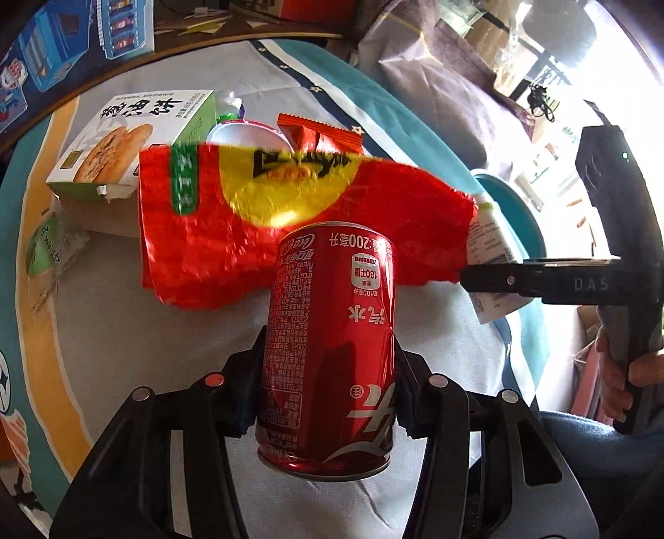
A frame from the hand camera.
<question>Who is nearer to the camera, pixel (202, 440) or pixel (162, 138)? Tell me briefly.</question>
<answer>The closer one is pixel (202, 440).</answer>
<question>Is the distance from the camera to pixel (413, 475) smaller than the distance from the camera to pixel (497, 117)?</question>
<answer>Yes.</answer>
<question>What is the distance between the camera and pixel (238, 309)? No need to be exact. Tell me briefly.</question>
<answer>Its depth is about 144 mm.</answer>
